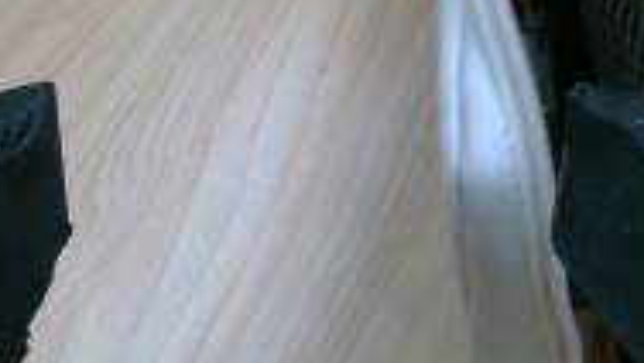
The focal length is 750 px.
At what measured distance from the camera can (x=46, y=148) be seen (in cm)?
9.5

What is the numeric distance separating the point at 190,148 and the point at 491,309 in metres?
0.140

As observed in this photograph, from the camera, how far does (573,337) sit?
148 mm

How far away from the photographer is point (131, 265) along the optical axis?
0.783 ft

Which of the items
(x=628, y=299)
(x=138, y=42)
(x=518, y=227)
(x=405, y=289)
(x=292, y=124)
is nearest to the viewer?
(x=628, y=299)

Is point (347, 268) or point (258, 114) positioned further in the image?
point (258, 114)

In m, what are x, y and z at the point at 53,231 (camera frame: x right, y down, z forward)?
(-0.036, 0.007, 0.098)

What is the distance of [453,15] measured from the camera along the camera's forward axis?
0.142m

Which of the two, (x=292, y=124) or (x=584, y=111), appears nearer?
(x=584, y=111)

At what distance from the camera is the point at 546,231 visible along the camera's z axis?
0.432 feet

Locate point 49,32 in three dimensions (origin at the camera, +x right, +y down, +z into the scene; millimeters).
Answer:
(-115, -63, 302)

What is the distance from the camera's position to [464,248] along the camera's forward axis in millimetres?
140

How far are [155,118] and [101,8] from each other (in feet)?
0.226

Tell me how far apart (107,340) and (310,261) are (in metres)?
0.067

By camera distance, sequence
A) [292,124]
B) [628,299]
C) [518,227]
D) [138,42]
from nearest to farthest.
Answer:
1. [628,299]
2. [518,227]
3. [292,124]
4. [138,42]

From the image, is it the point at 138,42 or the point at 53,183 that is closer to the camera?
the point at 53,183

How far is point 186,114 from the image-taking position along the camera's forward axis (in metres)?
0.268

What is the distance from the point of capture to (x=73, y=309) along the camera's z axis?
0.765 ft

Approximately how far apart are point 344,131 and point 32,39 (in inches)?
5.66

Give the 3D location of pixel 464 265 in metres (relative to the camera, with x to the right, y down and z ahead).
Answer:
(0.026, 0.016, 0.144)

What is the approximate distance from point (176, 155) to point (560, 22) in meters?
0.133

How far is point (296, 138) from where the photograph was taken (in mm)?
255
